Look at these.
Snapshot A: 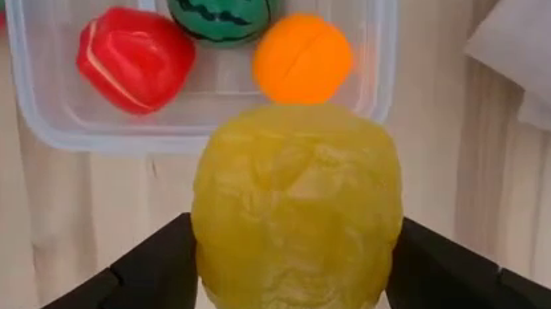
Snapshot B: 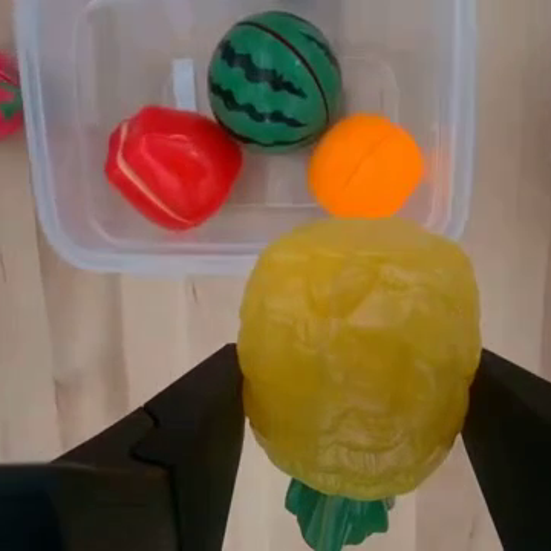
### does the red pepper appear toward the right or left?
Left

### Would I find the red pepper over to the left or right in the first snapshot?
Left

